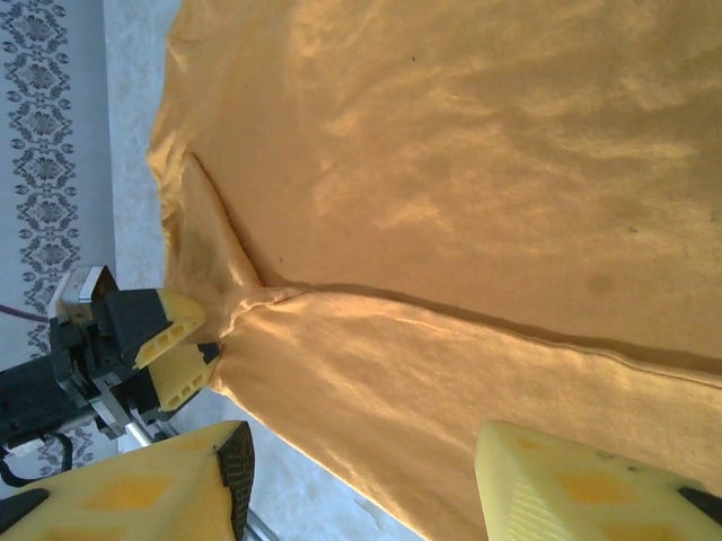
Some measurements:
> Is the orange cloth at pixel <430, 174> positioned to the left or right of the gripper in this frame?
right
> Give the along-axis distance from the fingertip plane to the orange cloth at pixel <430, 174>. I need it in millimetres.
143 mm
> In the gripper's frame of reference, is the orange cloth at pixel <430, 174> up or down from the jaws' axis, and how much (millimetres)?
up by 24 mm
